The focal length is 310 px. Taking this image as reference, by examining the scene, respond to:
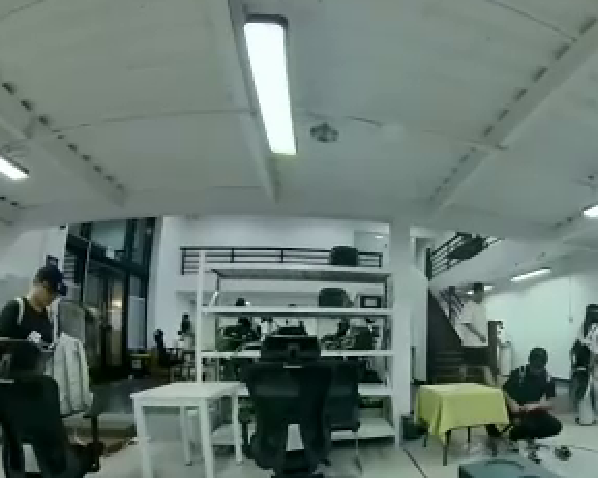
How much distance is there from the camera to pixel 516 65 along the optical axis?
1.763m

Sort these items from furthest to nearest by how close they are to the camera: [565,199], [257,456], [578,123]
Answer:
[565,199], [578,123], [257,456]

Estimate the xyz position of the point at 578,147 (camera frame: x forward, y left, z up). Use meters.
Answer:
(2.189, -2.346, 1.053)

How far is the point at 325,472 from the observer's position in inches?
86.30

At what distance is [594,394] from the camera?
223.7cm

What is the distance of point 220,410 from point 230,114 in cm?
301.0

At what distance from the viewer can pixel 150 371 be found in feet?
19.453

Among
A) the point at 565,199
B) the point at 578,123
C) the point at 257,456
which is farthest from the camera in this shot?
the point at 565,199

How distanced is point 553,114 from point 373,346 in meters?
2.774

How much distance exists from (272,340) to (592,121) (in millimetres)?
2892

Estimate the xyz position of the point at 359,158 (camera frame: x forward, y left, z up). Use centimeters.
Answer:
(326.5, -56.0, 82.0)

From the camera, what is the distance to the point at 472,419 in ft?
6.674

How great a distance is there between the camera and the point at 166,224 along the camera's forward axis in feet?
21.535

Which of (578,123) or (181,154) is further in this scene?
(181,154)

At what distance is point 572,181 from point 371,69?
8.071 ft

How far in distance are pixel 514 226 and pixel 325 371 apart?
12.009 ft

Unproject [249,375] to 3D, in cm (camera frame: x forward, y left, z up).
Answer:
(169.0, 30.7, -71.8)

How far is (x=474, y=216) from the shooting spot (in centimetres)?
387.5

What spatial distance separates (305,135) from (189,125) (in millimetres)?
1011

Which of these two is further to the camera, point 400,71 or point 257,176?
point 257,176

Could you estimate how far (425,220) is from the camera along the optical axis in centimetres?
391.1

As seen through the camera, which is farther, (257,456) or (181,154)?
(181,154)

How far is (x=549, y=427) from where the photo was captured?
1.811 m
